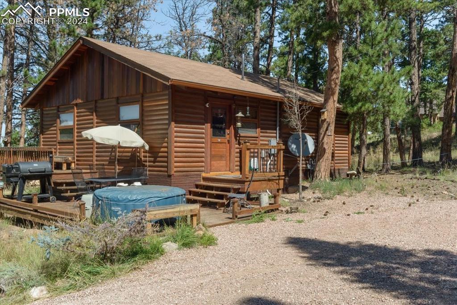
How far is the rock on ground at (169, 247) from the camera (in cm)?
608.2
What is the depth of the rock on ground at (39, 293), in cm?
487.5
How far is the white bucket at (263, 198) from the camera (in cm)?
931.2
